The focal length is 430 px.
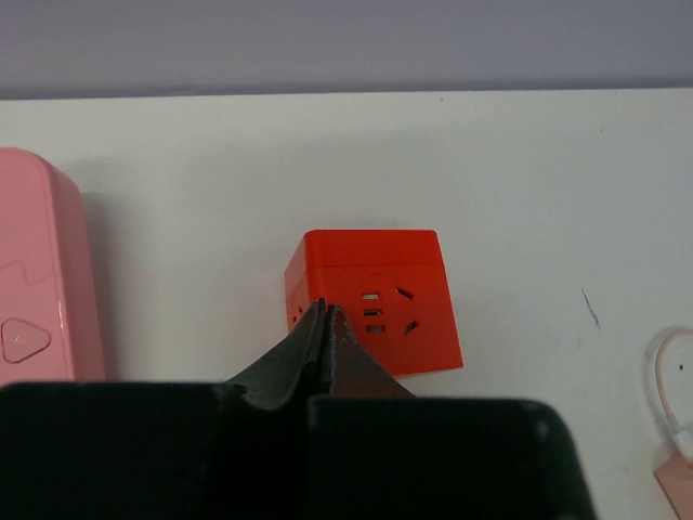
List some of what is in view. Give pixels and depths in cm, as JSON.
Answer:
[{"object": "red socket cube", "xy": [374, 310], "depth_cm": 16.2}]

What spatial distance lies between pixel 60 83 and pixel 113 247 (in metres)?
0.09

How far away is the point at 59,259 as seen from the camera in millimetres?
148

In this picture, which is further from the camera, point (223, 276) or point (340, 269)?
point (223, 276)

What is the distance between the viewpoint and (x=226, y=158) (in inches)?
8.94

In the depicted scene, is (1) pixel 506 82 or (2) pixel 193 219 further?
(1) pixel 506 82

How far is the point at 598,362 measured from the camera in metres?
0.25

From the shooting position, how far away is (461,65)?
0.904 feet

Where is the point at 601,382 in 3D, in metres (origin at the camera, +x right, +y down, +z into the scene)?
(0.153, 0.072, 0.250)

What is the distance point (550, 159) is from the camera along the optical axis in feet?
0.98

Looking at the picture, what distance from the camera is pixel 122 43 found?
0.19 meters

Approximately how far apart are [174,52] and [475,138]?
0.624ft

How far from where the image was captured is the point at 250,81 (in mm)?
240

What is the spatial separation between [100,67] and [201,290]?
0.389 ft

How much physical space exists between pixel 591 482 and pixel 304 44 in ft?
0.92

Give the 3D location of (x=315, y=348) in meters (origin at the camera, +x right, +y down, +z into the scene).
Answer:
(-0.007, 0.020, 0.101)

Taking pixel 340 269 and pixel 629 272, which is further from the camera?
pixel 629 272

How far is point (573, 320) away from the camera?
25.9 centimetres
